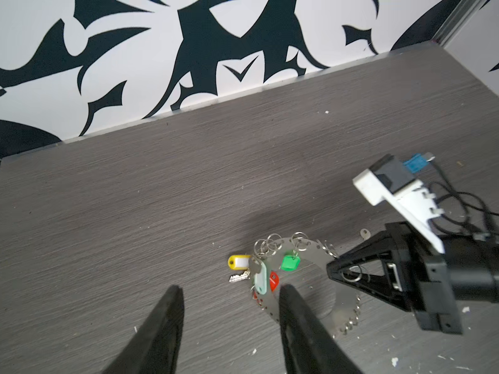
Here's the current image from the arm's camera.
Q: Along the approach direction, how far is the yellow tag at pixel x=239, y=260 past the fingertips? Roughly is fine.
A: about 186 mm
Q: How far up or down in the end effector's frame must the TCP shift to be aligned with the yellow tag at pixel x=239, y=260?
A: down 175 mm
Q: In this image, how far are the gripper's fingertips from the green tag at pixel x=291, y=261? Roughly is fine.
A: about 220 mm
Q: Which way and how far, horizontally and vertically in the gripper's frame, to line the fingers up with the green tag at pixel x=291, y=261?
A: right 88 mm and down 137 mm
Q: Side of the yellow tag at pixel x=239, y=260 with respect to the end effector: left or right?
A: right
